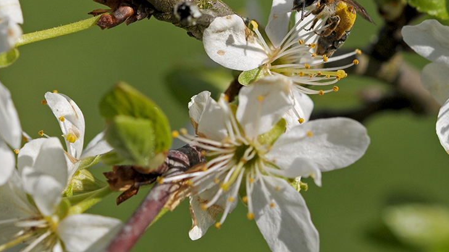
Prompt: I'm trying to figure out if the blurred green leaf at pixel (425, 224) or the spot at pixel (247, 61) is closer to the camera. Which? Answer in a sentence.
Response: It looks like the spot at pixel (247, 61) is nearer.

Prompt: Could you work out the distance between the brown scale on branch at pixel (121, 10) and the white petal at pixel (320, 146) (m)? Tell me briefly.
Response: approx 0.027 m

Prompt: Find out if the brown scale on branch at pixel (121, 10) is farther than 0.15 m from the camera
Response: No.

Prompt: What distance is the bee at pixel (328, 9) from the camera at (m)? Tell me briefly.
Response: Roughly 0.113 m.

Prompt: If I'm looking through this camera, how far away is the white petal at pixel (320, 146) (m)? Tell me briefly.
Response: Approximately 0.101 m.

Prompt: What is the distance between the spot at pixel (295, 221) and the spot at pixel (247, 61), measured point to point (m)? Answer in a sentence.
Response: I'd say 0.019 m.

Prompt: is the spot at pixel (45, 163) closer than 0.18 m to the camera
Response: Yes.

